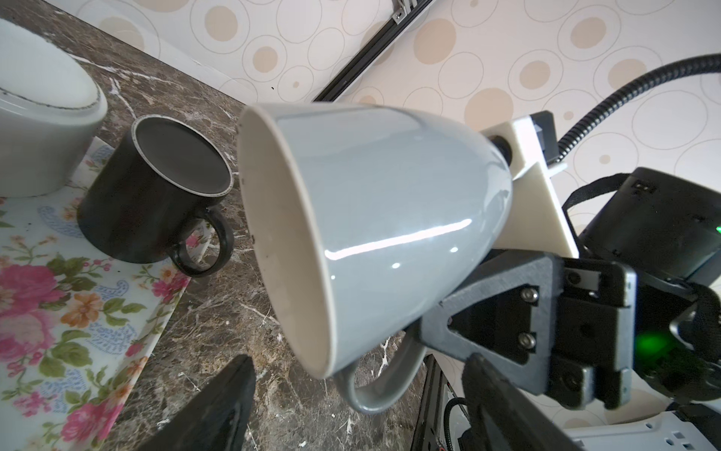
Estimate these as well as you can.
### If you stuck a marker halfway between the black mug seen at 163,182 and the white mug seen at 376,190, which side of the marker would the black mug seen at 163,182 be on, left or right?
left

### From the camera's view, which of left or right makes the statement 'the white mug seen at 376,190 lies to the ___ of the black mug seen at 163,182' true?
right

